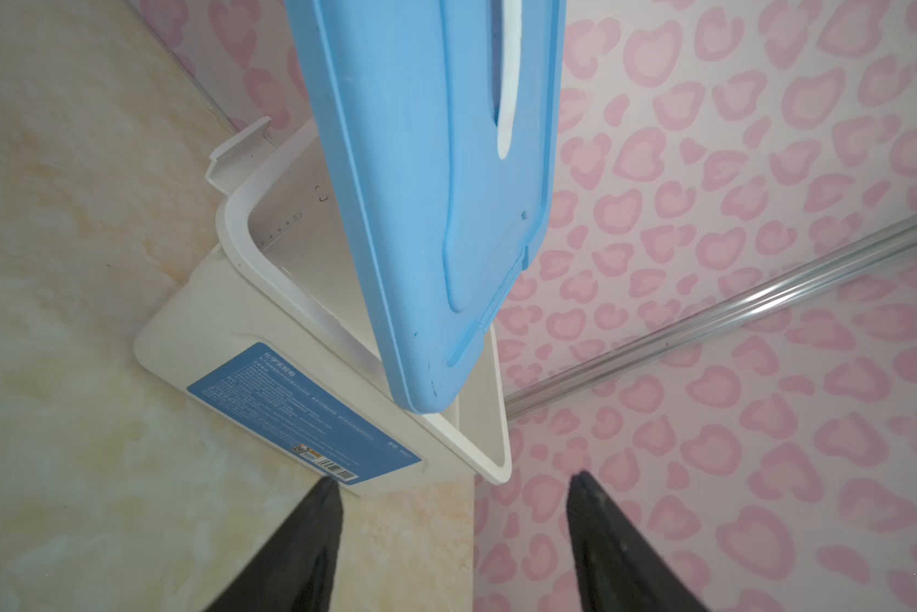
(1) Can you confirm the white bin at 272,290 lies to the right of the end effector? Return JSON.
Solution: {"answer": false}
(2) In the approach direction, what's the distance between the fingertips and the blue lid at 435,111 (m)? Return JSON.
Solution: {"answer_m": 0.094}
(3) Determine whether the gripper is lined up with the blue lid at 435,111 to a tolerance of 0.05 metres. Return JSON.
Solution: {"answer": false}
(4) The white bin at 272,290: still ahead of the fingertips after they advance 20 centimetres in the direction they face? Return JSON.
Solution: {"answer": false}
